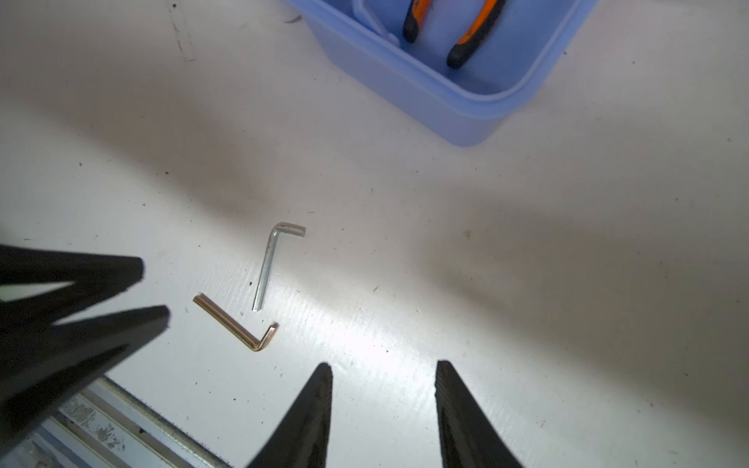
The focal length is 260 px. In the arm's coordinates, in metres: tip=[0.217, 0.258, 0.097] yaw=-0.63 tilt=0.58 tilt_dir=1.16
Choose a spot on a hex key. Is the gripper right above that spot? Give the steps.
Hex key: pixel (287, 228)
Going straight down, the gripper lands at: (398, 317)
Offset right in the image ≈ -0.082 m
Offset up in the image ≈ 0.060 m
Image right, in the arm's axes = (cos(yaw), sin(yaw)) = (cos(-0.63), sin(-0.63)) = (0.808, -0.589)
Image up, in the arm's axes = (-sin(yaw), cos(yaw)) = (0.589, 0.808)
Move = offset right * image right + offset up * image up = -0.082 * (0.808, -0.589) + 0.060 * (0.589, 0.808) = (-0.031, 0.097) m
Goal = tip + move = (0.217, 0.258) + (-0.031, 0.097) = (0.186, 0.355) m
Length of the move = sqrt((-0.031)^2 + 0.097^2) = 0.102 m
Lined up (within 0.02 m)? 0.102 >= 0.02, so no
